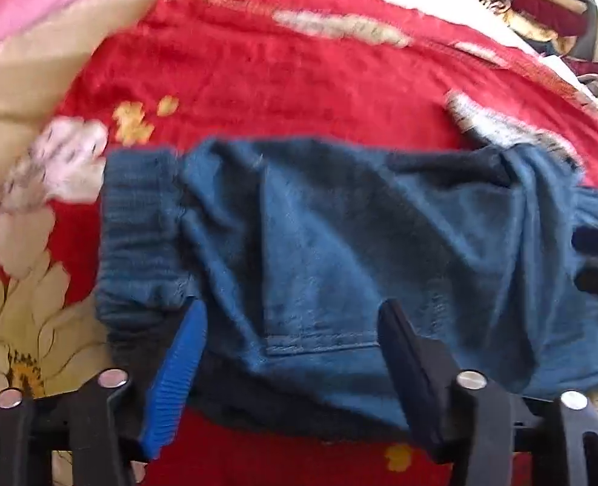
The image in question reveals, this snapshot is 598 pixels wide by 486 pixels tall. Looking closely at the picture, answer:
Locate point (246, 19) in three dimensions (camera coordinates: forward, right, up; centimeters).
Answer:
(40.4, -6.6, 27.9)

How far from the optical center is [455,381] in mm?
76

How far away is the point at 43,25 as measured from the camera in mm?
389

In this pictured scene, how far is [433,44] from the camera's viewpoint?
19.51 inches

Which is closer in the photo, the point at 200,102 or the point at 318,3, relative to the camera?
the point at 200,102

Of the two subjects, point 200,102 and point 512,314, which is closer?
point 512,314

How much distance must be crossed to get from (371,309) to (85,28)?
50.9 centimetres

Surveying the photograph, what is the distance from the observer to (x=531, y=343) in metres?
0.189

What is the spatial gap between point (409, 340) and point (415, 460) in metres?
0.122

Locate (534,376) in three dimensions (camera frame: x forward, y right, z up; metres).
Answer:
(0.188, 0.145, -0.085)

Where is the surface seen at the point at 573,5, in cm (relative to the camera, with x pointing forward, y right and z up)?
(122.4, 143.1, 117.5)

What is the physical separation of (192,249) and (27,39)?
481 mm

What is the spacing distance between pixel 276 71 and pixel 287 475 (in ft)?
1.058

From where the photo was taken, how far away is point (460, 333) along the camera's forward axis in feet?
0.633

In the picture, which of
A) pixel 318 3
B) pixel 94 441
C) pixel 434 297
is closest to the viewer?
pixel 94 441

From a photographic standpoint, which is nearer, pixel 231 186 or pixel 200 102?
pixel 231 186

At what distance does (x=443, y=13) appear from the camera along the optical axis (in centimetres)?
72.7

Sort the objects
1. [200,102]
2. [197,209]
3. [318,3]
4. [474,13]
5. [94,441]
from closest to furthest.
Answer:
[94,441] < [197,209] < [200,102] < [318,3] < [474,13]

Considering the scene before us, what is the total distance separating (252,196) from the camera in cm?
17.3

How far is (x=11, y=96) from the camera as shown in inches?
10.49

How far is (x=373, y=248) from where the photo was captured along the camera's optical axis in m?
0.202

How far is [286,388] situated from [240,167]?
0.107 metres

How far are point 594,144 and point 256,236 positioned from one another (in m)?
0.539
